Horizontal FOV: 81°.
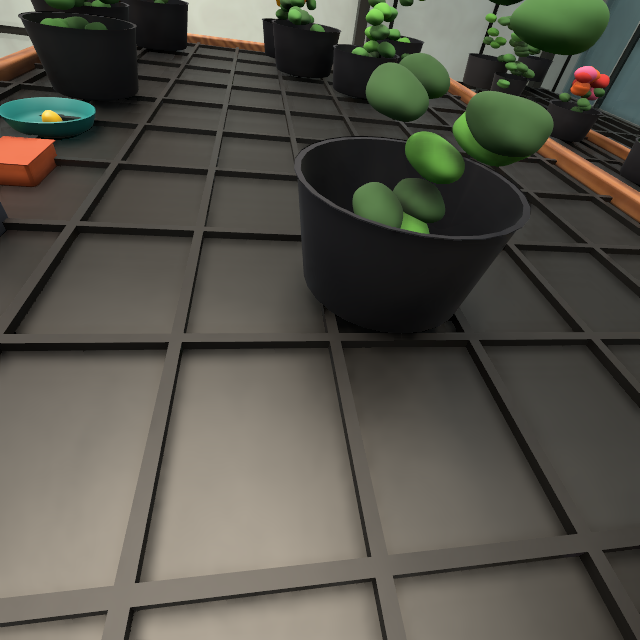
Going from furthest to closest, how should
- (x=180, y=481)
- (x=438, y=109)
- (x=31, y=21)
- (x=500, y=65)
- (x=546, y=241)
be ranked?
(x=500, y=65) > (x=438, y=109) > (x=31, y=21) > (x=546, y=241) > (x=180, y=481)

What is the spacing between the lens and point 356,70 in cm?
152.2

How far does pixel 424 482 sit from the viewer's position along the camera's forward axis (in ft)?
1.380

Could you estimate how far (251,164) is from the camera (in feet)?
3.324

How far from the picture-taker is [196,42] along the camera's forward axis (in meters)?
2.153

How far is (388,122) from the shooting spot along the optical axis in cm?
143.0

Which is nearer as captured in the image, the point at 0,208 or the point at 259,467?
the point at 259,467

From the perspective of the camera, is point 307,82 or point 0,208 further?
point 307,82

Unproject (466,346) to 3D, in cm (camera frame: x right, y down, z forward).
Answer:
(23.0, 4.2, 58.1)

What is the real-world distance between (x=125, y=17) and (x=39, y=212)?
1162 mm

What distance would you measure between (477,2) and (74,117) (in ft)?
14.613

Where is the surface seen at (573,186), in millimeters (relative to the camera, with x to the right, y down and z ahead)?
(798, -420, 1169)

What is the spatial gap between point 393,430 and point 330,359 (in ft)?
0.437

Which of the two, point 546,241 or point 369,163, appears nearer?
point 369,163

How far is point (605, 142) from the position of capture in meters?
2.072

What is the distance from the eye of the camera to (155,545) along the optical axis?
345mm

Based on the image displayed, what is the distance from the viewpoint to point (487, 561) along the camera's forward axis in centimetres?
35.1

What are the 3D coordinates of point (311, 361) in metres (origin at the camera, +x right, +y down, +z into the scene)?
(-0.012, 0.059, 0.530)

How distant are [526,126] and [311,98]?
4.949ft

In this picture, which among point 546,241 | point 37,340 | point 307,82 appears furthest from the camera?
point 307,82

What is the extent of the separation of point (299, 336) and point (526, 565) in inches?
14.29

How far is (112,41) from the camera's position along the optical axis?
1.074 meters

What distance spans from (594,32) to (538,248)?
0.568 metres
